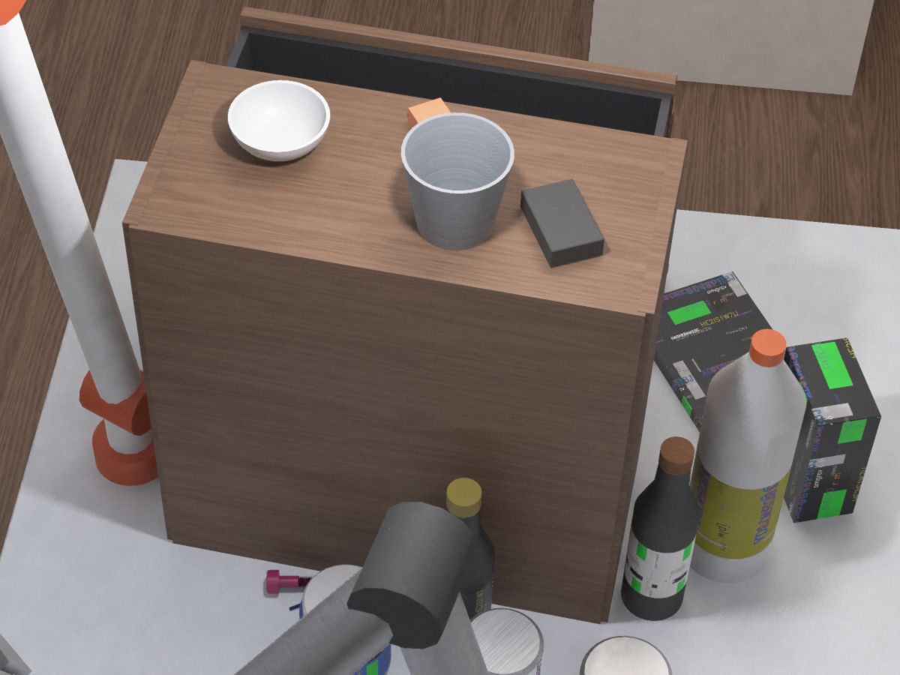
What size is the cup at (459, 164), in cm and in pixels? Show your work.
Physical size ≈ 10.7 cm
Opposite edges: (448, 113), (478, 244)
Apparent size = √((478 - 448)² + (244 - 113)²) = 134 px
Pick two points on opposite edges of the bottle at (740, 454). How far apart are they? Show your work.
Physical size ≈ 8.6 cm
Opposite edges: (697, 444), (790, 467)
Apparent size = √((790 - 697)² + (467 - 444)²) = 96 px
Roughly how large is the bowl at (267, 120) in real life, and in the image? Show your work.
Physical size ≈ 8.3 cm
Opposite edges: (228, 120), (328, 120)
Apparent size = 328 - 228 = 100 px
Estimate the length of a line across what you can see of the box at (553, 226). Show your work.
Physical size ≈ 4.9 cm
Opposite edges: (535, 236), (588, 209)
Apparent size = √((588 - 535)² + (236 - 209)²) = 59 px
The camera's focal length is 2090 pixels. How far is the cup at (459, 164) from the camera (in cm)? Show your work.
Depth = focal length × physical size / apparent size = 2090 × 10.7 / 134 = 166.9 cm
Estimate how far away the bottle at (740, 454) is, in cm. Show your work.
Depth = focal length × physical size / apparent size = 2090 × 8.6 / 96 = 187.2 cm
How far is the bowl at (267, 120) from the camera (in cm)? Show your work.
Depth = focal length × physical size / apparent size = 2090 × 8.3 / 100 = 173.5 cm
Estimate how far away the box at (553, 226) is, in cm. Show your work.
Depth = focal length × physical size / apparent size = 2090 × 4.9 / 59 = 173.6 cm
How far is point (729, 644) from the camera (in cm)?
197.1
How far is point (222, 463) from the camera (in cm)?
190.9
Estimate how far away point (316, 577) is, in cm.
188.9
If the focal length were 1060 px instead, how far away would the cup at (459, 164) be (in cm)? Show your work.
Depth = focal length × physical size / apparent size = 1060 × 10.7 / 134 = 84.6 cm
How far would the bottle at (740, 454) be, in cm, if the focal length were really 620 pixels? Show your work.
Depth = focal length × physical size / apparent size = 620 × 8.6 / 96 = 55.5 cm
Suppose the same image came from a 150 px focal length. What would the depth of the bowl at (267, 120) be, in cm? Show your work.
Depth = focal length × physical size / apparent size = 150 × 8.3 / 100 = 12.4 cm
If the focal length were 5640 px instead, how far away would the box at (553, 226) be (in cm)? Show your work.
Depth = focal length × physical size / apparent size = 5640 × 4.9 / 59 = 468.4 cm
